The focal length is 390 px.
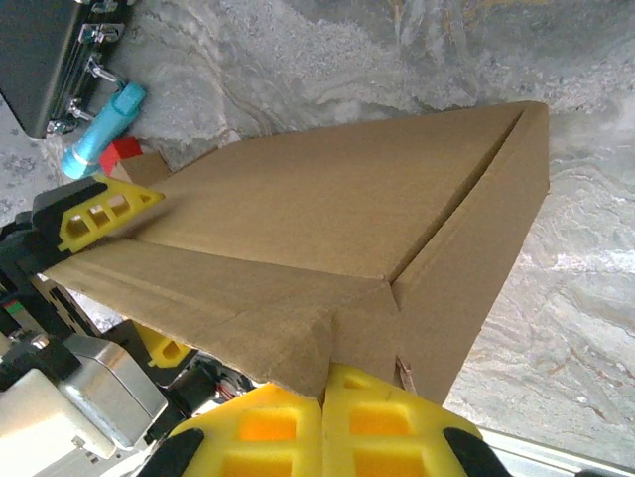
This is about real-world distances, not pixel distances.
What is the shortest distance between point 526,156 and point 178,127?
0.361 metres

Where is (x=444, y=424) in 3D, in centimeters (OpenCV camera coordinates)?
(2.1, 3.1, 6.4)

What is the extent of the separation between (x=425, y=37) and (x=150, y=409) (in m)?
0.251

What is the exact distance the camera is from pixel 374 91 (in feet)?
0.890

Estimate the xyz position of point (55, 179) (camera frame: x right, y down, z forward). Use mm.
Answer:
(-491, -111, 715)

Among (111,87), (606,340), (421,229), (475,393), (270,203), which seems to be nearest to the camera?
(421,229)

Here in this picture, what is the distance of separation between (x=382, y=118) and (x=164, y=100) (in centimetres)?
26.5

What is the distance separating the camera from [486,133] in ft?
0.589

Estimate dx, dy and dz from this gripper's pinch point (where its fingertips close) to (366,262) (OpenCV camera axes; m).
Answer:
(0.012, -0.029, 0.015)

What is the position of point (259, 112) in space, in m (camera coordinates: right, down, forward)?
(-0.053, -0.112, 0.344)

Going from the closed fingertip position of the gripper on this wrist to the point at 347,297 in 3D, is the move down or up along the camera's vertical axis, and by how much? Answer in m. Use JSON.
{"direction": "up", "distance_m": 0.021}

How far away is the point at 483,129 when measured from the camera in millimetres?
185

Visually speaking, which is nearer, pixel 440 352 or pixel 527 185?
pixel 440 352

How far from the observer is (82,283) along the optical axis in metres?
0.149

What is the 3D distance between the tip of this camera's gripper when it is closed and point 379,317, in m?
0.022

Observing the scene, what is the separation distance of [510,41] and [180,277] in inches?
8.34

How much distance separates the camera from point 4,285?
18.0 cm

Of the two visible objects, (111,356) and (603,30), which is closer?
(111,356)

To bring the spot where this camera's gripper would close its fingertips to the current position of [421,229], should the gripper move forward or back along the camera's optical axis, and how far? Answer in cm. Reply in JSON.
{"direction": "forward", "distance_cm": 2.3}

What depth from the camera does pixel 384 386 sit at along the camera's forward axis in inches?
3.11

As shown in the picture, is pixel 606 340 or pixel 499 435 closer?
pixel 606 340

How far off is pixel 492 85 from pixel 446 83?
2.7cm

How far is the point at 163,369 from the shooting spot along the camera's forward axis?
0.229 metres

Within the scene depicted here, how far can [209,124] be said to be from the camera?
0.391 metres

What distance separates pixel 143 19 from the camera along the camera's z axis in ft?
1.263

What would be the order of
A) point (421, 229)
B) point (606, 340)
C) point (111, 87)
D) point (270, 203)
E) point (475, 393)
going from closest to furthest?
point (421, 229)
point (270, 203)
point (606, 340)
point (475, 393)
point (111, 87)

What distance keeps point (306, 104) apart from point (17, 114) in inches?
17.71
